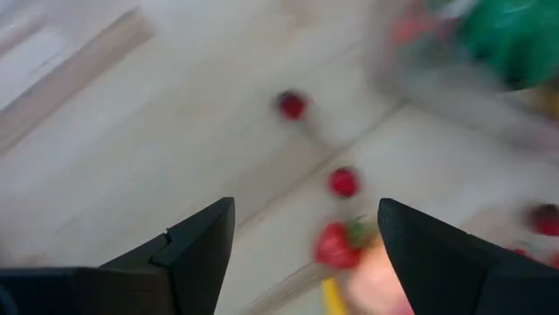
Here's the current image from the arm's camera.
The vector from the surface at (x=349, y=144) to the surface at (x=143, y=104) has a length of 15.1 cm.
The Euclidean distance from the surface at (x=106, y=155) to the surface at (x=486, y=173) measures 28.4 cm.
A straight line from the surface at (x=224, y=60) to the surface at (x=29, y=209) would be 17.8 cm long.
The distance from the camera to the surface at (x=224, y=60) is 19.8 cm.
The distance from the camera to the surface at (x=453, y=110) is 20.9 cm.
